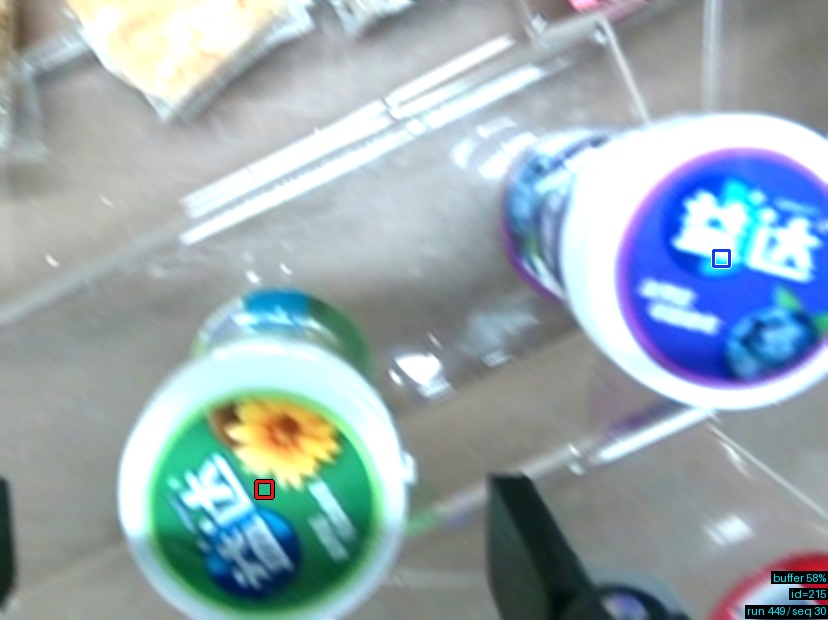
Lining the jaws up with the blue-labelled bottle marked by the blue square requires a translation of 85 mm right and 45 mm up.
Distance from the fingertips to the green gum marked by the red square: 5 mm.
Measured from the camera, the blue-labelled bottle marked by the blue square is 146 mm away.
